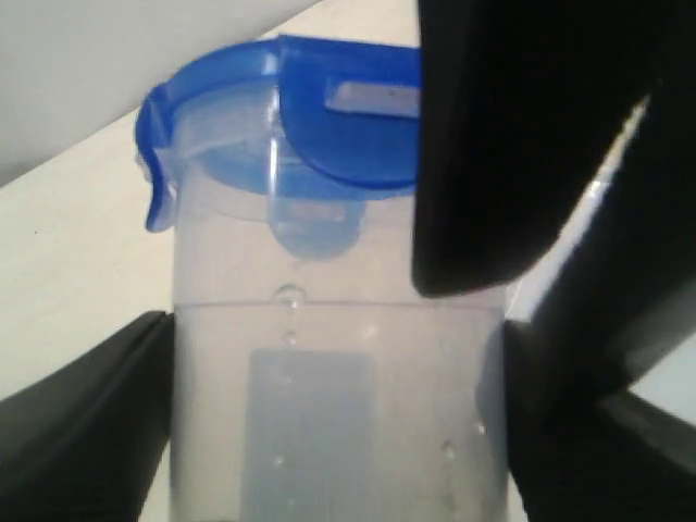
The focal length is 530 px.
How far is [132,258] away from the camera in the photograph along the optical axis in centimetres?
33.5

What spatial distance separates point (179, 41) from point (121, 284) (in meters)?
0.362

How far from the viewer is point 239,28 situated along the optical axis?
2.133 feet

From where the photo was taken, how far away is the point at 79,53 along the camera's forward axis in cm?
49.3

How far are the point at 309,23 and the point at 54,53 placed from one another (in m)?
0.309

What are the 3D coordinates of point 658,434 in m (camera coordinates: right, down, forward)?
(0.041, 0.026, 0.072)

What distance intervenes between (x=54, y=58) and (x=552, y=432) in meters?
0.519

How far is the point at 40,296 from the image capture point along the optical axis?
0.320 metres

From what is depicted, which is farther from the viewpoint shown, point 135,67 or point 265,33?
point 265,33

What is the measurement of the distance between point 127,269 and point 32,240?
9.3 centimetres

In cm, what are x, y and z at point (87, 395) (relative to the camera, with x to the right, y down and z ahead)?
(-3.6, 2.2, 7.6)

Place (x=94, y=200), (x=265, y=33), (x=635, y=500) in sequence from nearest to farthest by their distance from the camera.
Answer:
(x=635, y=500) → (x=94, y=200) → (x=265, y=33)

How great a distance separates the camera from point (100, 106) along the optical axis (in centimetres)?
51.7

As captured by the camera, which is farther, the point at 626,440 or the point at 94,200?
the point at 94,200

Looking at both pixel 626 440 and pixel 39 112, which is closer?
pixel 626 440

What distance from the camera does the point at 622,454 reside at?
0.073 meters

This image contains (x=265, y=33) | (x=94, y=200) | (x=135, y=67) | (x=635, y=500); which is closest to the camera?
(x=635, y=500)

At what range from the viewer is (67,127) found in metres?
0.493

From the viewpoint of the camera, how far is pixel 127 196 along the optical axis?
39.7 centimetres

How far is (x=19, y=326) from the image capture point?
0.987ft

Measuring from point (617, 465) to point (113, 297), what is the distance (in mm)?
289

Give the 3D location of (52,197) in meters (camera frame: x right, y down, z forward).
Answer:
(-0.224, -0.030, 0.412)

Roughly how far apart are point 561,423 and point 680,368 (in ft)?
0.559
